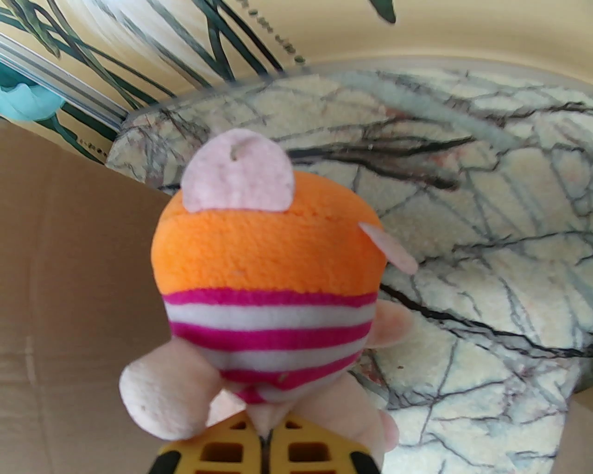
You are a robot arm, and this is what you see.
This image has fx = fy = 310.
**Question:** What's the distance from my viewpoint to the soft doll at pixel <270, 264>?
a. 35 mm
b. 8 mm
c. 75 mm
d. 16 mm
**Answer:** c. 75 mm

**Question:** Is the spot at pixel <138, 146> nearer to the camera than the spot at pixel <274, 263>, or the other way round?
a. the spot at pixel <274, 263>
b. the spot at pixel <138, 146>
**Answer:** a. the spot at pixel <274, 263>

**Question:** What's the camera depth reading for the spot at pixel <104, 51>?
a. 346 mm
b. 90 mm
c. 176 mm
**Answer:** a. 346 mm

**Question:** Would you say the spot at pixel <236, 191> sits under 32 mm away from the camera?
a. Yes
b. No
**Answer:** b. No

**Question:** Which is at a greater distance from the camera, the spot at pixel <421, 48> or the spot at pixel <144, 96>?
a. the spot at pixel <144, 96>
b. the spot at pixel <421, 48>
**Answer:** a. the spot at pixel <144, 96>

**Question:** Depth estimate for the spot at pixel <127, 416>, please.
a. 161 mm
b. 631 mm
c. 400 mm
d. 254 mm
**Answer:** a. 161 mm

